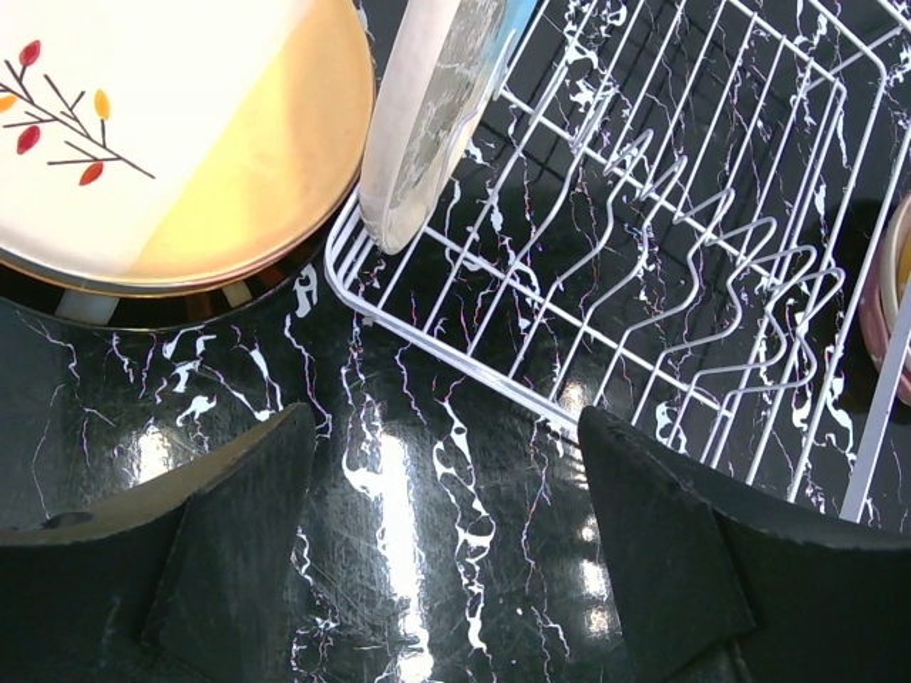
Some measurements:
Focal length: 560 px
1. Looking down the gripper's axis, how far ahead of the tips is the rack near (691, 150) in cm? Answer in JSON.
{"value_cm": 31.1}
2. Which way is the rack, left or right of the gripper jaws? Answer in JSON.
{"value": "right"}
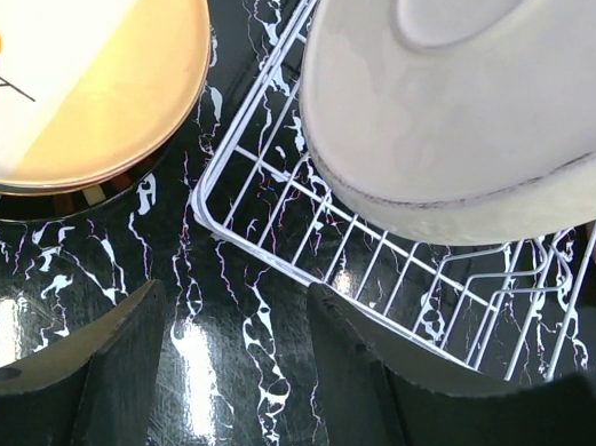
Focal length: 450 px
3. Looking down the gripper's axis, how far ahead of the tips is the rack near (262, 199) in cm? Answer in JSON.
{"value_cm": 16.9}
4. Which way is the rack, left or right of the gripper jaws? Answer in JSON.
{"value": "right"}
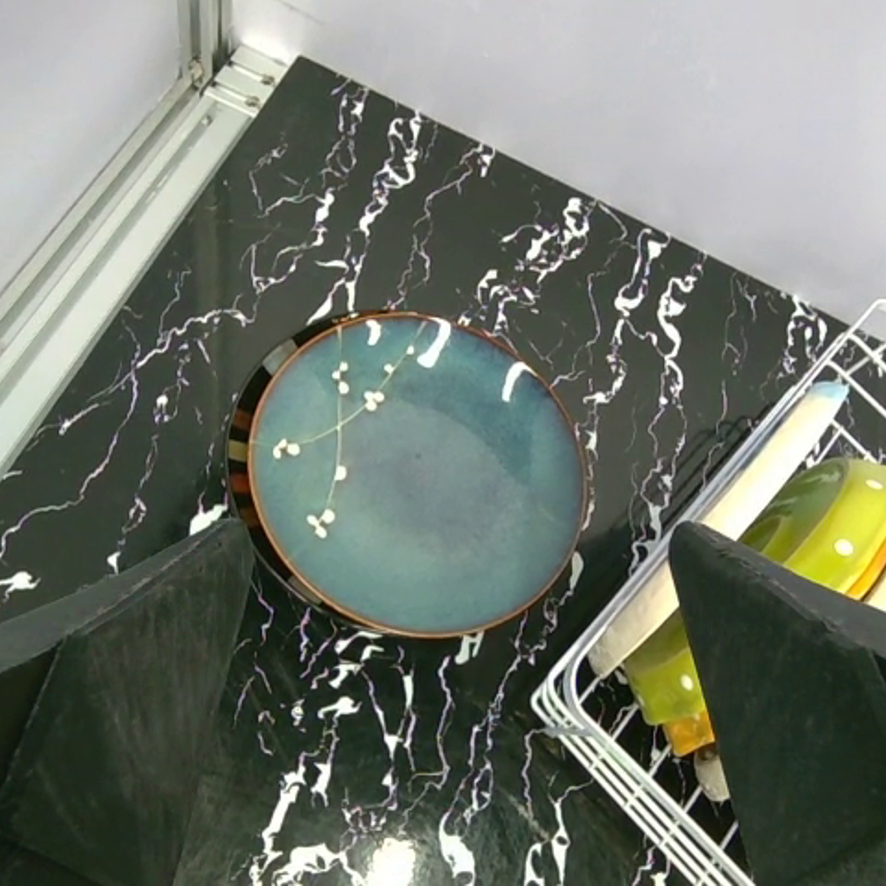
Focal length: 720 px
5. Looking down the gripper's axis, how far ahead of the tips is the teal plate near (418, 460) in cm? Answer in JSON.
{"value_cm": 21.6}
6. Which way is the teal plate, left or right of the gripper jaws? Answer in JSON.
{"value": "left"}
